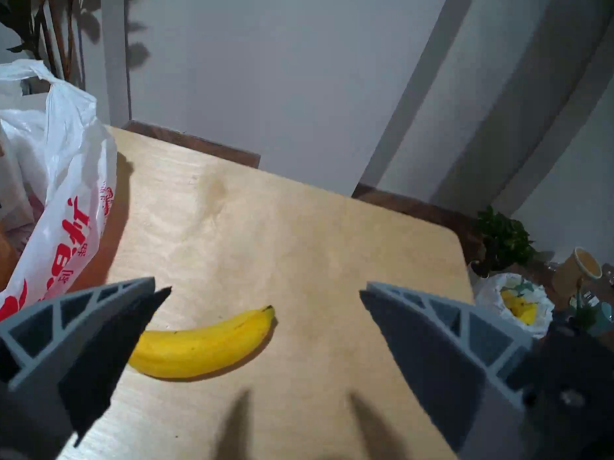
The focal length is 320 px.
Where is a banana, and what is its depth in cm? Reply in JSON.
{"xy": [164, 353], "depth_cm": 23.2}
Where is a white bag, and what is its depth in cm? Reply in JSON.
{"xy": [64, 149], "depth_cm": 29.1}
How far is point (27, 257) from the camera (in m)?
0.211
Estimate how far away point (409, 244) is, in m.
0.408
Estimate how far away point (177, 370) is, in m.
0.233
